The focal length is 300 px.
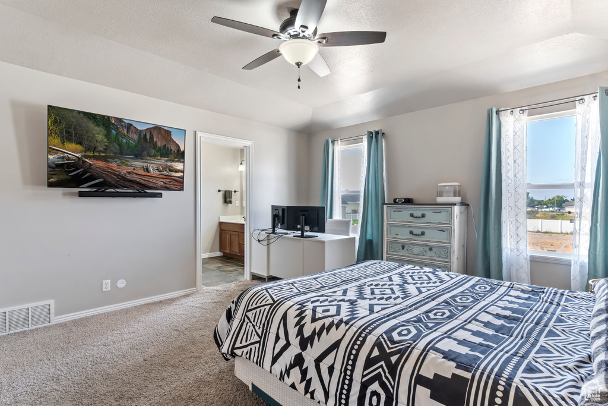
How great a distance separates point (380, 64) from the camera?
3.21m

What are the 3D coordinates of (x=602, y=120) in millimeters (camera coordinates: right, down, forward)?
(2773, -767, 2768)

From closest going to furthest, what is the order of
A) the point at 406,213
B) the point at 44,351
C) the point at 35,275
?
the point at 44,351, the point at 35,275, the point at 406,213

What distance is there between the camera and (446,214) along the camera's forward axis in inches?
136

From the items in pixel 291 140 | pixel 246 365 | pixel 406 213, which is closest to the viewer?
pixel 246 365

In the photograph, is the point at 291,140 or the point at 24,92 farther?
the point at 291,140

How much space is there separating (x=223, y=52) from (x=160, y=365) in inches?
111

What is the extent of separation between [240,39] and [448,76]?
2350mm

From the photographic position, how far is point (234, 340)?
1.72 metres

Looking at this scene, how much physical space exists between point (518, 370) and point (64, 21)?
12.2ft

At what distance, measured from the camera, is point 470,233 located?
12.1 feet

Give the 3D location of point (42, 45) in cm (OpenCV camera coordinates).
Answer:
(-233, -140, 266)

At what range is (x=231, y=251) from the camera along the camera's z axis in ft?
20.3

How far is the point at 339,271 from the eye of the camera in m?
2.34

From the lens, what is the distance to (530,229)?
3.35 meters

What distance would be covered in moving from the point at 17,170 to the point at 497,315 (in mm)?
3939

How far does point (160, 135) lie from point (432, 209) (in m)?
3.42

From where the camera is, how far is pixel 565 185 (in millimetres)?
3143

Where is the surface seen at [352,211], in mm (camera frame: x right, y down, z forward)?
(825, 150, 5016)

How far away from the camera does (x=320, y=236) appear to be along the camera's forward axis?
405 cm

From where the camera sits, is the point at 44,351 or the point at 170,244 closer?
the point at 44,351

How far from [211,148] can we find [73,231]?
3.57 m

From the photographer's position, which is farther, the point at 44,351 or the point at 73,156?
the point at 73,156
